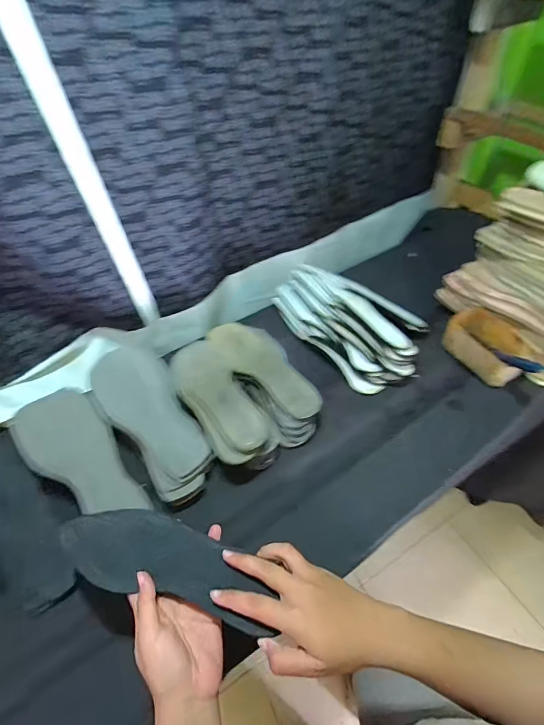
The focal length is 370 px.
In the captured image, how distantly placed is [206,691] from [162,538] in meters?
0.134

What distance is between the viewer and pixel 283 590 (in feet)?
1.054

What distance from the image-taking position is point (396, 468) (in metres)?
0.571

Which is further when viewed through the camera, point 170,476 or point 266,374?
point 266,374

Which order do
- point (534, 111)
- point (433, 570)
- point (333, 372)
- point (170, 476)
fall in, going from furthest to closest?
point (433, 570) → point (534, 111) → point (333, 372) → point (170, 476)

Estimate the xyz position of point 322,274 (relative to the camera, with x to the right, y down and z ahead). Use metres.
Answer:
(0.108, -0.185, 0.777)

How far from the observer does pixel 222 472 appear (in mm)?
531

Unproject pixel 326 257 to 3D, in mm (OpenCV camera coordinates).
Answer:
(160, -304, 1071)

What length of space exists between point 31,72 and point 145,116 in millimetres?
154

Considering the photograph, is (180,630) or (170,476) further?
(170,476)

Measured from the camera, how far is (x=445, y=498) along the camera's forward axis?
4.266ft

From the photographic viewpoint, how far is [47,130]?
546 mm

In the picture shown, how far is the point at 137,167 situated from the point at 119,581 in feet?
2.023

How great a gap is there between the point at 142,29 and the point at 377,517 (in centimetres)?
78.2

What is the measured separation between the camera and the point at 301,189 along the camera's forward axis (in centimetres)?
88.9

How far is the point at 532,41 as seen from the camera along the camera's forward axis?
3.413 feet

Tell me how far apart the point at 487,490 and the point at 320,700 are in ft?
2.702

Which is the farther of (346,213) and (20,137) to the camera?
(346,213)

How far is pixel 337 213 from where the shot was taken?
102.4cm

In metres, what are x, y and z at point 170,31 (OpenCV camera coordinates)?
(-0.151, -0.492, 0.562)

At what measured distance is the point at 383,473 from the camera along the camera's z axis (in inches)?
22.21

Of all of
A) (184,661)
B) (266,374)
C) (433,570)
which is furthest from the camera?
(433,570)

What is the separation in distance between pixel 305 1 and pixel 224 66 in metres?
0.177
